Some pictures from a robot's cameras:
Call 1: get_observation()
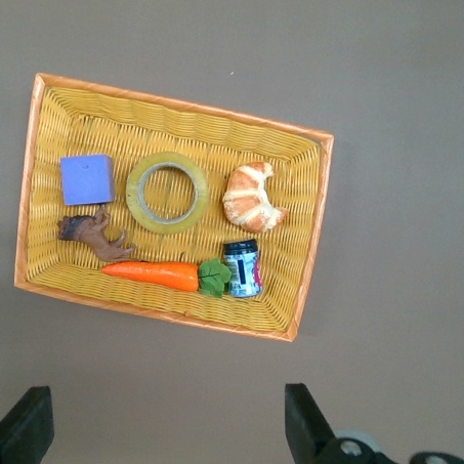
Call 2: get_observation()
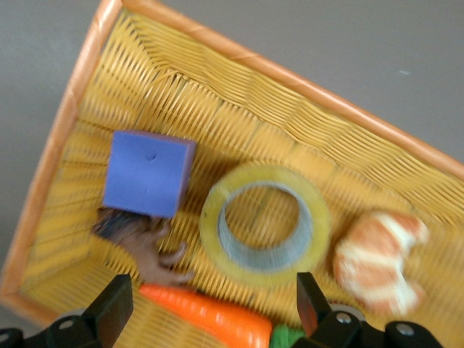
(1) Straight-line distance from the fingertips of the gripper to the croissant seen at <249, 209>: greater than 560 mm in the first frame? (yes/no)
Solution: no
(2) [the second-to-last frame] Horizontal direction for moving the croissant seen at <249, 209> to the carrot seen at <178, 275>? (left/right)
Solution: left
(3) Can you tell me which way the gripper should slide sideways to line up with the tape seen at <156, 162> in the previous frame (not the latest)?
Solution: left
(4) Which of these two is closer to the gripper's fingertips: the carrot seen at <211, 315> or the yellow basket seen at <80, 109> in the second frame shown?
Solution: the carrot
